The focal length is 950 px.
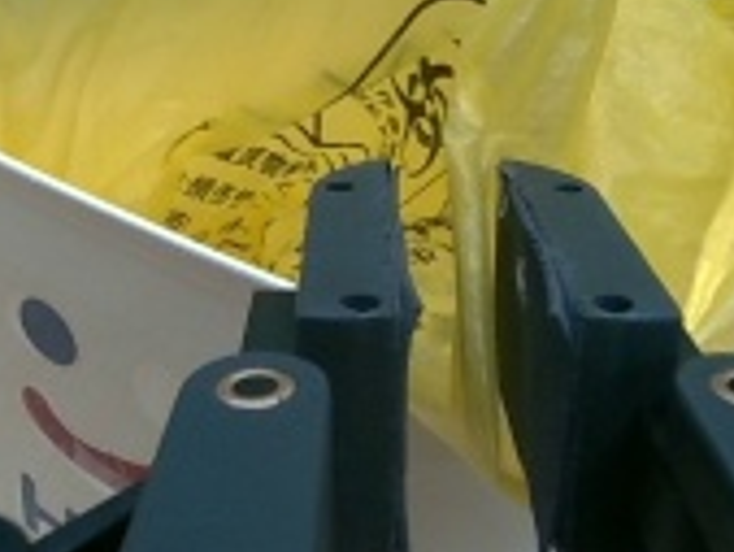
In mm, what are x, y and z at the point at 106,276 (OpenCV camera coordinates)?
(-40, 0, 144)

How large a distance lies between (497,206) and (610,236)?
22 millimetres

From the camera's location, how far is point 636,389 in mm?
77

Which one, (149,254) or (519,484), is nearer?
(519,484)

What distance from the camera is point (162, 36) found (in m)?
0.176

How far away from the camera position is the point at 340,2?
0.165 metres

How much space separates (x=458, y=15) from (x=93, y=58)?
72 millimetres

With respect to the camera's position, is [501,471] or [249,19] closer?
[501,471]

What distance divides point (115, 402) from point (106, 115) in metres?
0.056

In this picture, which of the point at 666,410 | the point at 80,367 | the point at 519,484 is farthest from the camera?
the point at 80,367

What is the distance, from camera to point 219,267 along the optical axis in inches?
4.68

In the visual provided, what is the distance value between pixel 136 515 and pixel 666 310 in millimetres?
43

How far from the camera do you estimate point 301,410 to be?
0.223 ft

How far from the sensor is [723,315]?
0.344 feet

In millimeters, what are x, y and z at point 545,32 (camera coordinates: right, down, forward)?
(22, -31, 117)

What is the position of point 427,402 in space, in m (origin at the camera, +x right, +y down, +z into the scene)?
(0.007, 0.014, 0.111)

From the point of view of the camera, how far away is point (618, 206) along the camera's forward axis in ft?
0.401

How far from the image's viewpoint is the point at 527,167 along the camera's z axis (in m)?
0.109

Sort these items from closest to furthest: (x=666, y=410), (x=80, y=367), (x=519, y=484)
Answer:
(x=666, y=410)
(x=519, y=484)
(x=80, y=367)

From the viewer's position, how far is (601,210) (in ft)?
0.308

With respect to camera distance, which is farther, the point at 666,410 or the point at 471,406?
the point at 471,406
